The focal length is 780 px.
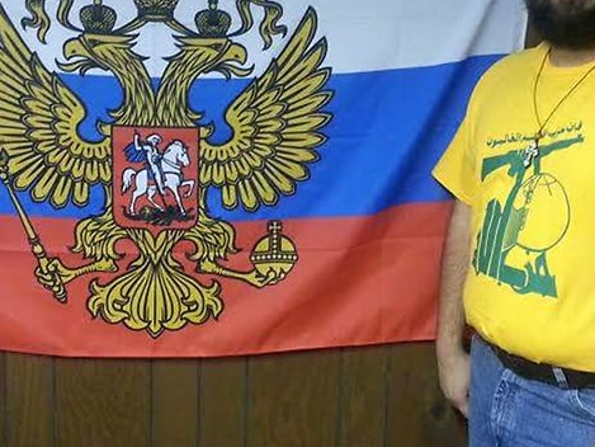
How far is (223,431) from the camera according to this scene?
171 cm

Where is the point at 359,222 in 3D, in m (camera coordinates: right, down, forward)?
(0.13, 0.00, 1.58)

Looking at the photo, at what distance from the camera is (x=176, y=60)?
4.93 feet

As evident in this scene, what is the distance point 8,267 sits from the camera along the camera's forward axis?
1580 mm

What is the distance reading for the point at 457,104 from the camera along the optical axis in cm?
155

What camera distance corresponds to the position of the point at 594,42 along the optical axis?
121 cm

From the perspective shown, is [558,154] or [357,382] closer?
[558,154]

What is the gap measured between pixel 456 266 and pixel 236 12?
0.64 meters

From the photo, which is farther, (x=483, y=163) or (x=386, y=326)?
(x=386, y=326)

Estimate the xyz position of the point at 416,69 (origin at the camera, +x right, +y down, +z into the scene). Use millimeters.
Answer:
(237, -307, 1525)

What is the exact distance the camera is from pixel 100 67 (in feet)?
4.92

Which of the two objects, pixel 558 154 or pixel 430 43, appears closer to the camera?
pixel 558 154

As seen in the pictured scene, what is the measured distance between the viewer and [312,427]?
1.72 metres

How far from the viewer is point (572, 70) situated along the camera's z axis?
1230mm

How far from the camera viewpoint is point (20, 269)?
1.58 m

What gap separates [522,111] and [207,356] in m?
0.82

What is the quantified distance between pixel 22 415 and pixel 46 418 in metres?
0.05

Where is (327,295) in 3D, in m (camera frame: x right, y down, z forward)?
(0.06, 0.15, 1.62)

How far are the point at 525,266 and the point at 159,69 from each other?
78 cm

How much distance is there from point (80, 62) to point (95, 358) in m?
0.62

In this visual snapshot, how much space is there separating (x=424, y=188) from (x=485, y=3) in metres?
0.39
